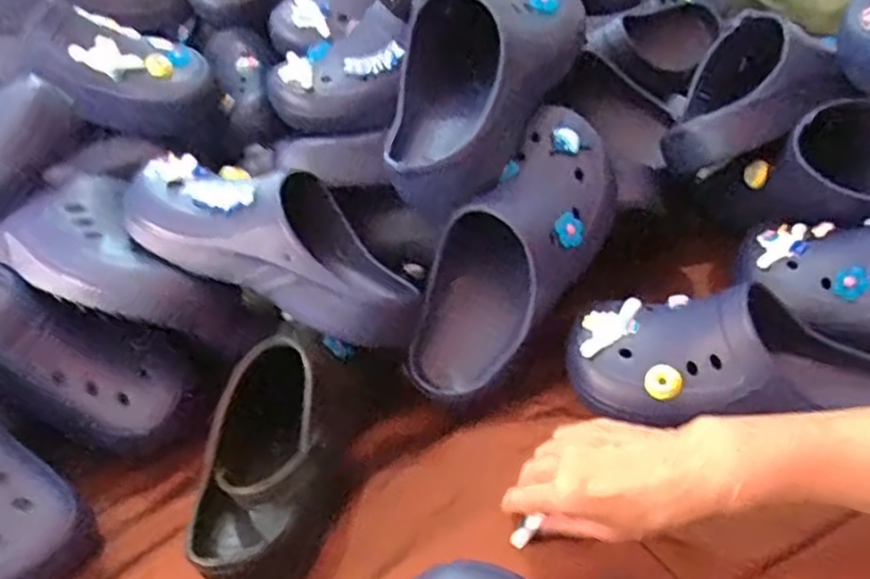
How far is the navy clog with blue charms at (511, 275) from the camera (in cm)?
55.2
